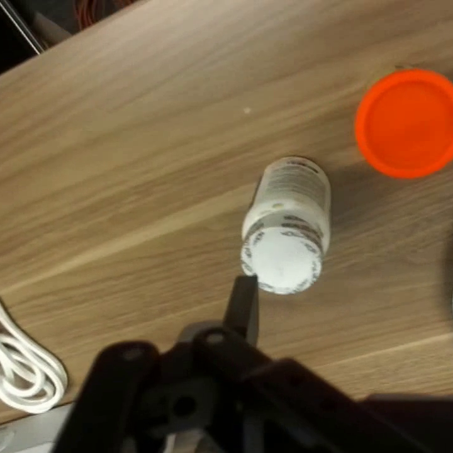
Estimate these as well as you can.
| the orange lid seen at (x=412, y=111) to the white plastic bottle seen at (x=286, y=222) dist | 7.7 cm. |
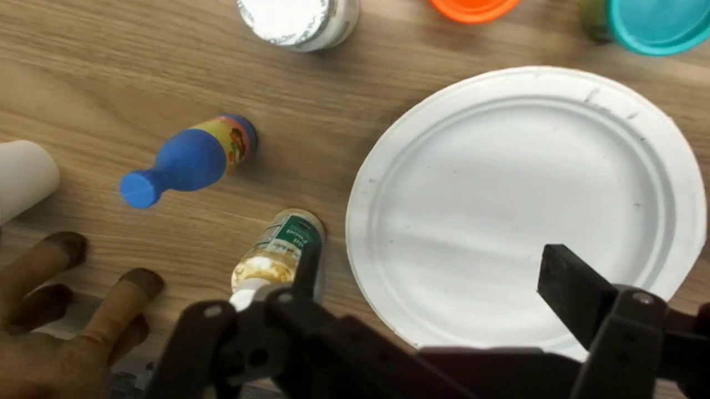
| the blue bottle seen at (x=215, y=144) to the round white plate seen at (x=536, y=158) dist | 19.3 cm. |
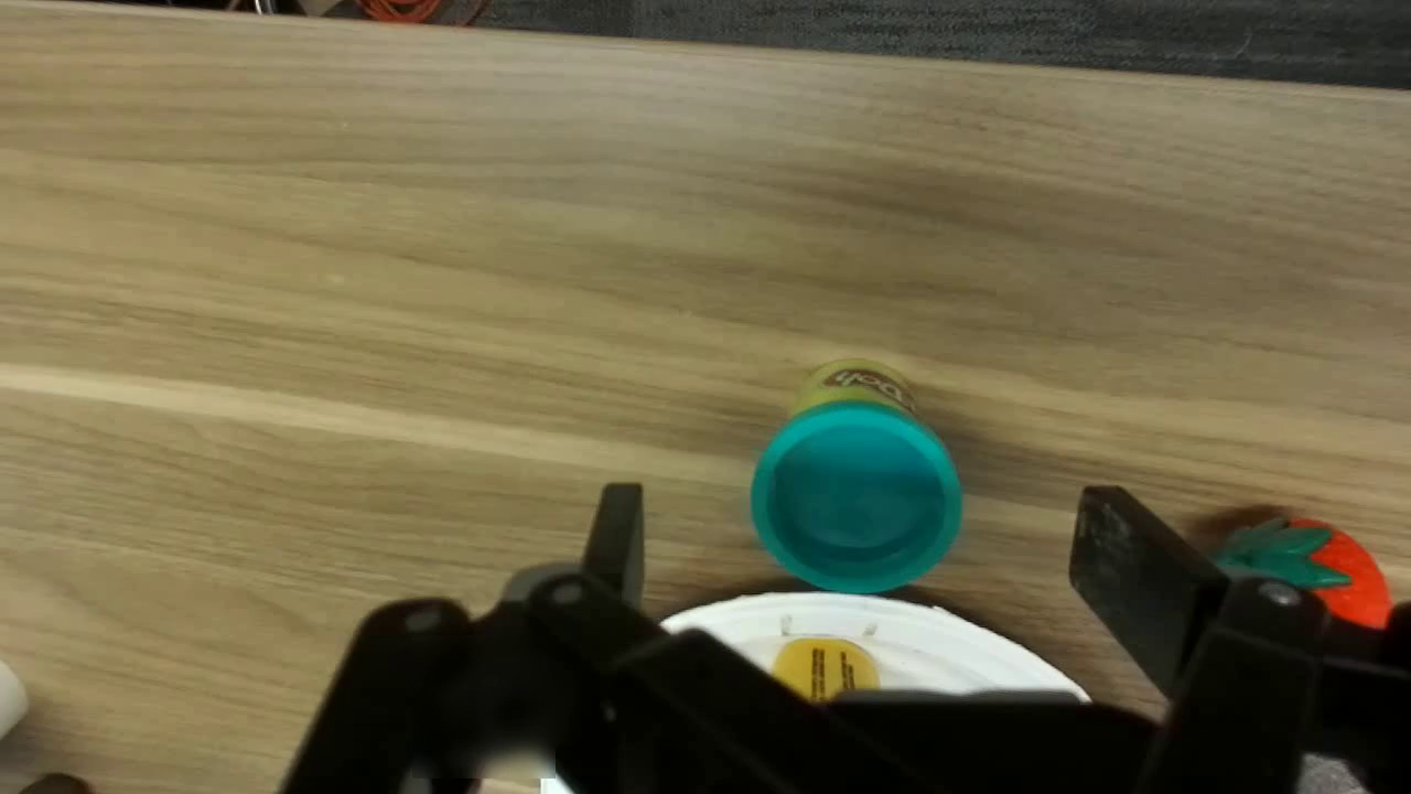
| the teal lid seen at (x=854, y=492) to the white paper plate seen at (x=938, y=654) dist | 8.3 cm. |
